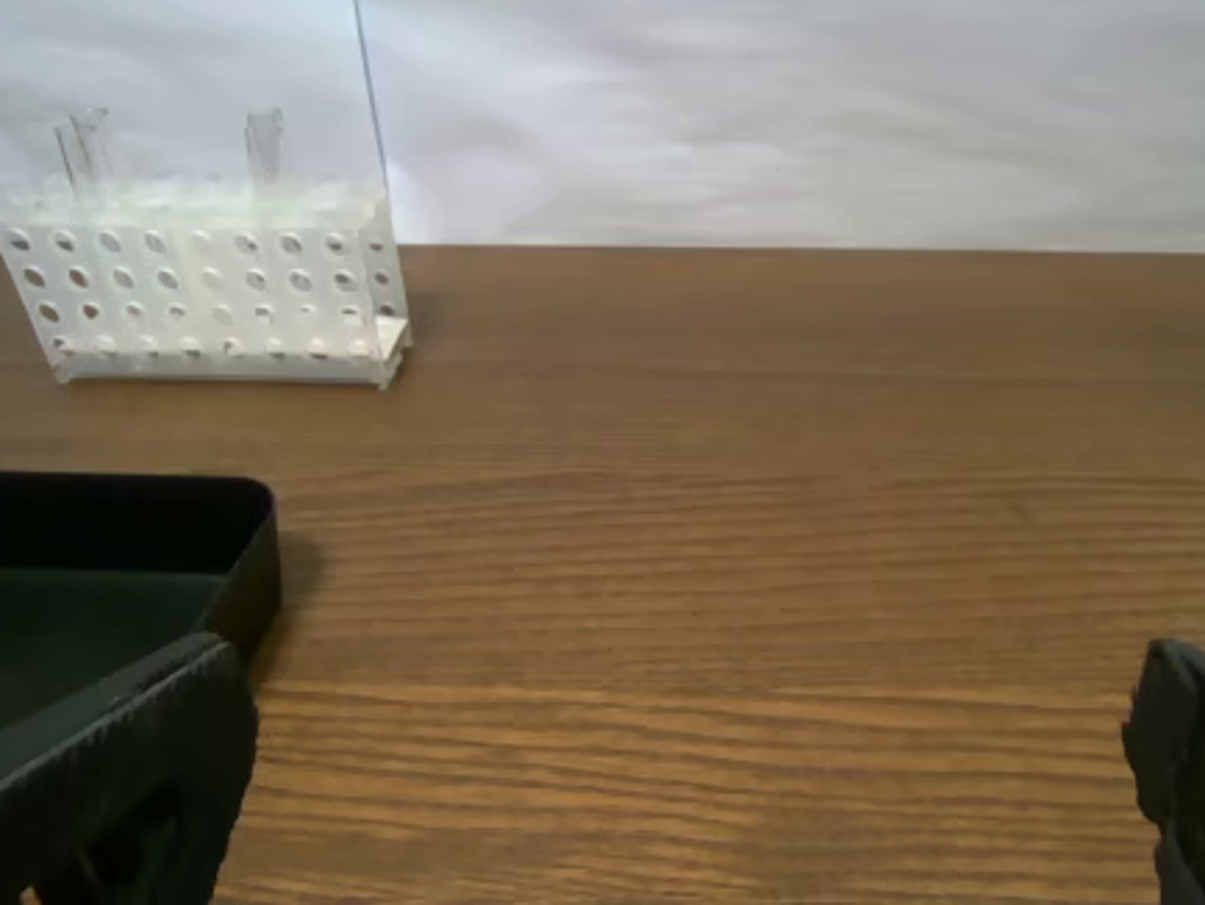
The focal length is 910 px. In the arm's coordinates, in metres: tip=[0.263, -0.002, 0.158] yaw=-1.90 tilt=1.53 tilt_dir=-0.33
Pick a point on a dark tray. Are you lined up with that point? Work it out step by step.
Dark tray: at (4, 584)
Spot straight below the gripper: below the picture
Gap right in the picture ≈ -0.264 m
Gap up in the picture ≈ 0.189 m
Picture right, in the arm's axes = (cos(yaw), sin(yaw)) = (cos(-1.90), sin(-1.90)) = (-0.323, -0.946)
Picture up, in the arm's axes = (-sin(yaw), cos(yaw)) = (0.946, -0.323)
Move = gap right · picture right + gap up · picture up = -0.264 · (-0.323, -0.946) + 0.189 · (0.946, -0.323) = (0.264, 0.189) m
Target = tip + move = (0.263, -0.002) + (0.264, 0.189) = (0.527, 0.187) m
Distance to move = √(0.264² + 0.189²) = 0.325 m
Lined up (within 0.02 m)? 0.325 ≥ 0.02, so no
